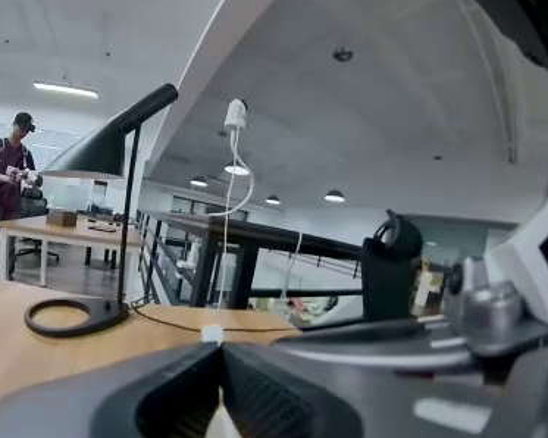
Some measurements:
Question: Camera distance of the surface at (294, 113)? A rough figure will do.
Answer: Roughly 14 ft

Question: What is the distance between the camera and the surface at (247, 94)? A rough figure will do.
Answer: Roughly 12 ft

Question: I'd like the distance from the camera to the surface at (391, 234). A rough figure will do.
Answer: Roughly 3 ft

Question: How far into the scene is the surface at (301, 94), counting from the camera? A rough figure will do.
Answer: Roughly 12 ft

Question: As seen in the photo, which lies farther from the camera: the surface at (116, 343) or the surface at (172, 46)?
Answer: The surface at (172, 46)

Question: What depth does the camera see the surface at (307, 87) at? A rough figure will do.
Answer: Roughly 11 ft

Question: How far is the surface at (294, 113) from the surface at (391, 234)? A rough figure will do.
Answer: Roughly 13 ft

Question: How far is the surface at (247, 94) from the surface at (116, 343)? A rough figure will do.
Answer: Roughly 14 ft

